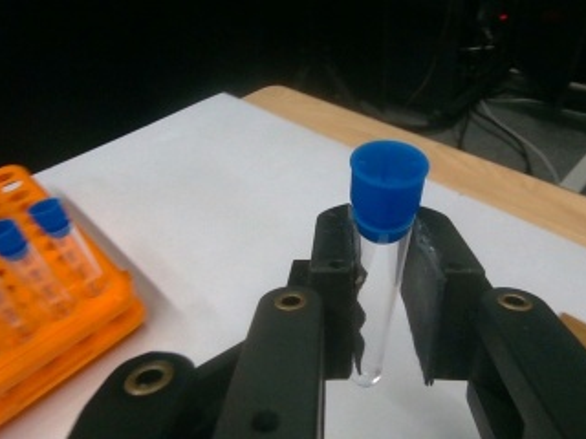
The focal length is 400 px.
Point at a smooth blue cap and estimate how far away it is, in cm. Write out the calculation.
Position in the image: (48, 214)
Edges: (42, 202), (59, 236)
Size in pixels = √((59 - 42)² + (236 - 202)²) = 38 px
Physical size ≈ 2.1 cm
Distance = focal length · physical size / size in pixels = 400 · 2.1 / 38 = 22.1 cm
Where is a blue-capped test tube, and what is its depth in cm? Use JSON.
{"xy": [2, 235], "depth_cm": 20.4}
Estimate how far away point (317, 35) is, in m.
1.509
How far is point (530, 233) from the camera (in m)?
0.345
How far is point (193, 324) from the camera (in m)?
0.294
